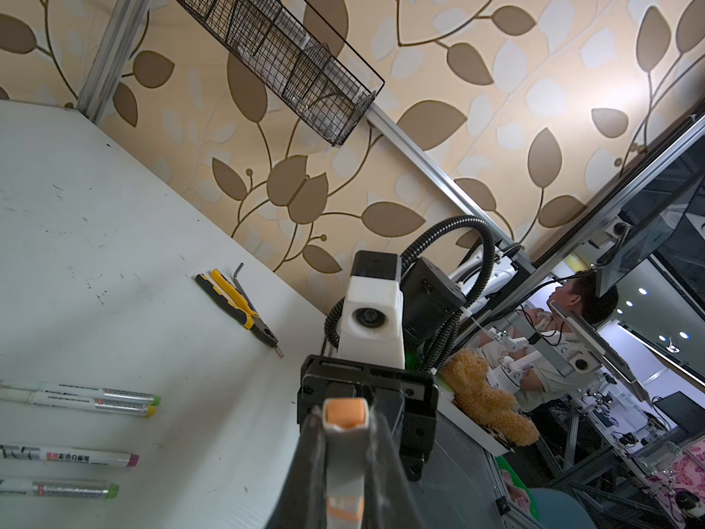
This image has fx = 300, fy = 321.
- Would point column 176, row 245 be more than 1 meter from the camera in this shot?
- no
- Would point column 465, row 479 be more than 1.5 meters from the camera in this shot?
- no
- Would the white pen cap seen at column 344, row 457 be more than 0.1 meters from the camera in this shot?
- no
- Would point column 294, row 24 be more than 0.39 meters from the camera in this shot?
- yes
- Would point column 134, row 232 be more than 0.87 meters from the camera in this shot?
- no
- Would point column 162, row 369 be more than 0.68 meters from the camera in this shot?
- no
